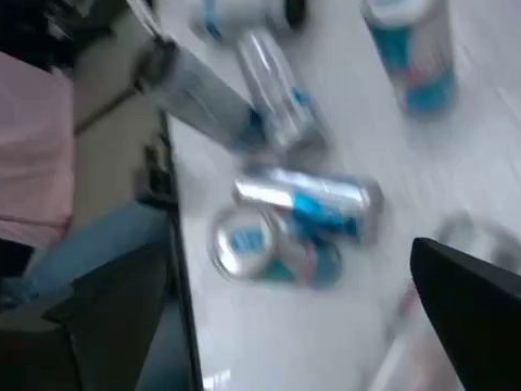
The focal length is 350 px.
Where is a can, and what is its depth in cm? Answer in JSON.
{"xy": [408, 23], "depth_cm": 21.8}
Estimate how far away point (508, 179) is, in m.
0.28
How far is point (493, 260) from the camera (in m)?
0.22
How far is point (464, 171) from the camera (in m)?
0.30
